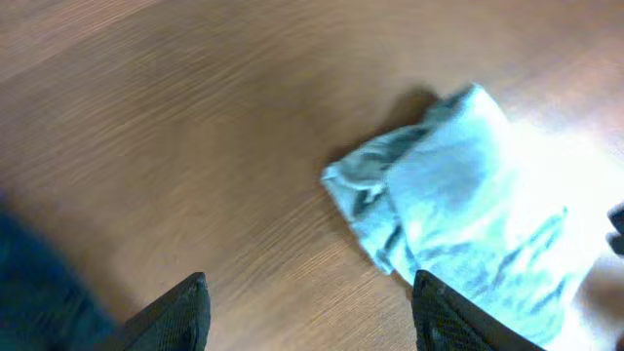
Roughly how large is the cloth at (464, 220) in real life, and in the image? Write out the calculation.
Physical size ≈ 23.7 cm
Endpoints: (393, 131), (556, 334)
Apparent size = √((556 − 393)² + (334 − 131)²) = 260 px
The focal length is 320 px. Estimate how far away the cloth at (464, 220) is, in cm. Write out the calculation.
Depth = focal length × physical size ÷ apparent size = 320 × 23.7 ÷ 260 = 29.2 cm
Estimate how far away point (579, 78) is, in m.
0.36
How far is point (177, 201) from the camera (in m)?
0.29
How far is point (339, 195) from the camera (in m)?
0.31
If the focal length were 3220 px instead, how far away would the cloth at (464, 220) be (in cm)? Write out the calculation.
Depth = focal length × physical size ÷ apparent size = 3220 × 23.7 ÷ 260 = 293.5 cm
